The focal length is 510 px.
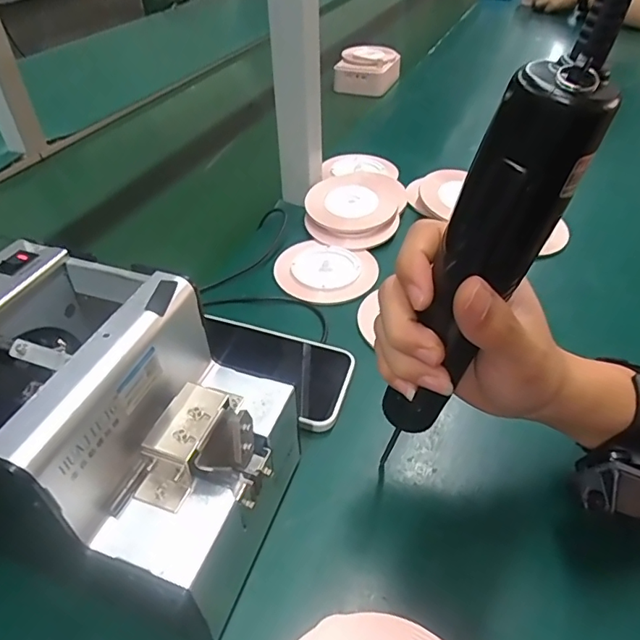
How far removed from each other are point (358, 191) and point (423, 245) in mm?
351

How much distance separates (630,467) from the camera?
0.921ft

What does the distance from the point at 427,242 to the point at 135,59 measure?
1329 millimetres

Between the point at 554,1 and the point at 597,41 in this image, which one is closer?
the point at 597,41

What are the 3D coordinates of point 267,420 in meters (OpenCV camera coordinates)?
(-0.030, 0.057, 0.291)

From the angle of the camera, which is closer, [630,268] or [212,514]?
[212,514]

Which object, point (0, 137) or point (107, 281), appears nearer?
point (107, 281)

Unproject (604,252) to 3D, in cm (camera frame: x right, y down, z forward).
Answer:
(29.7, -7.1, 53.6)

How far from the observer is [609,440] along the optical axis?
0.30 meters

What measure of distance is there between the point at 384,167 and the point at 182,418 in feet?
1.64

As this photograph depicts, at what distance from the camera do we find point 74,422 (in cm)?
21.8

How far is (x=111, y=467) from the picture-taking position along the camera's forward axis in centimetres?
25.8

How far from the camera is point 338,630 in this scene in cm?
24.0

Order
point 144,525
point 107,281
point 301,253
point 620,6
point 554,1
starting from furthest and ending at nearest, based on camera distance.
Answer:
point 554,1
point 301,253
point 107,281
point 144,525
point 620,6

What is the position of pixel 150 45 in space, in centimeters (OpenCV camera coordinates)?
(-44.1, -71.7, 134.0)

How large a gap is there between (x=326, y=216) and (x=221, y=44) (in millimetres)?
1240

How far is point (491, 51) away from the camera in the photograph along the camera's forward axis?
3.615 feet

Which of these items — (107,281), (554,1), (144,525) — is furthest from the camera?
(554,1)

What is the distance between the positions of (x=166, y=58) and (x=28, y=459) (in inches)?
56.67

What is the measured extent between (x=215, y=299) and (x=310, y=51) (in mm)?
268

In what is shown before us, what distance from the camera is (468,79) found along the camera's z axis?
107.1 cm

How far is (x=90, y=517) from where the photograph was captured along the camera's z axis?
247 mm

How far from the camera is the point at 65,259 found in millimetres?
300
